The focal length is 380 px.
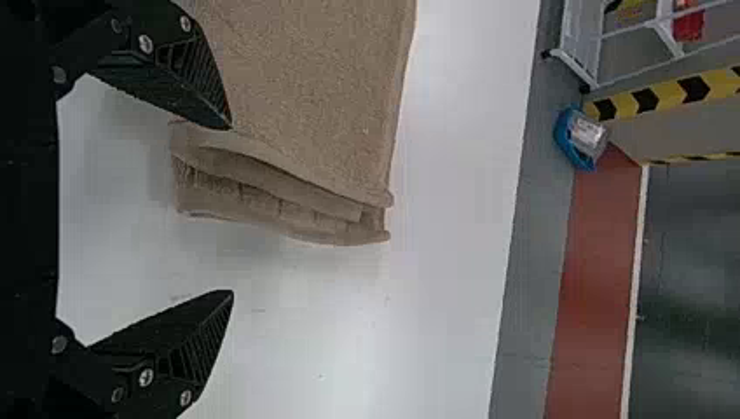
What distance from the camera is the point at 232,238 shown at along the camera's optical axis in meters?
0.260

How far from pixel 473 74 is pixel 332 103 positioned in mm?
192

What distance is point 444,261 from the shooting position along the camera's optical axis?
1.224ft

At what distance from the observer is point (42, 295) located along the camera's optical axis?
95 millimetres

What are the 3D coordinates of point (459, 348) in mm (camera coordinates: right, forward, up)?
(85, 382, -142)

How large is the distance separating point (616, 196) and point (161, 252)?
8.710 feet

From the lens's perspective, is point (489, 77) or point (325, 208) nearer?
point (325, 208)

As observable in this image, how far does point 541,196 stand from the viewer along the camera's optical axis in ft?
6.108

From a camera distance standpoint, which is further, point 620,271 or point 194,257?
point 620,271

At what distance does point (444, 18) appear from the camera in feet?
1.260

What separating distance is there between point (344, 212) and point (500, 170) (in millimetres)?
221

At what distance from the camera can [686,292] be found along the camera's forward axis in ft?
9.807

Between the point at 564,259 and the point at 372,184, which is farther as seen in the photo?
the point at 564,259

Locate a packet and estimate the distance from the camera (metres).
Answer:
(587,133), 1.914 metres

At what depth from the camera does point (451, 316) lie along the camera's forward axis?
37.7 cm

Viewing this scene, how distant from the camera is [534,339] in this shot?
179.7 cm

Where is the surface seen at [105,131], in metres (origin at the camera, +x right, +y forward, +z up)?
(-0.159, 0.221, 0.045)

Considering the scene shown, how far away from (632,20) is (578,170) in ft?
2.824
